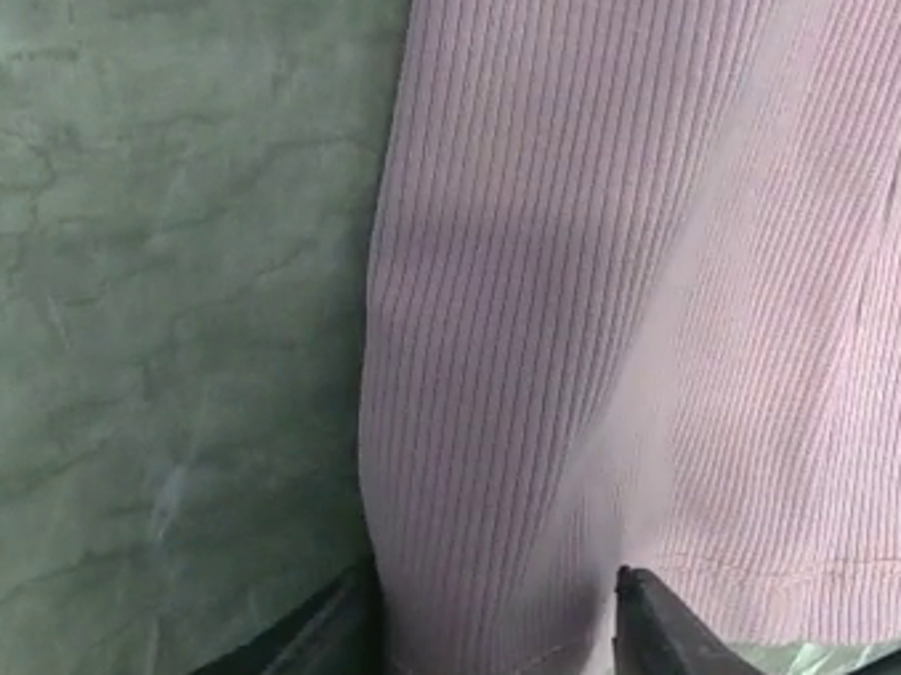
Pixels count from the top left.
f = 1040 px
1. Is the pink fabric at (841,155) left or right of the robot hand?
right
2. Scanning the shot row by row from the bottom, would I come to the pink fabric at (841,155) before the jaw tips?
no
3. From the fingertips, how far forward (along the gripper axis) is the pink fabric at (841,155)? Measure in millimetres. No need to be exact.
45 mm
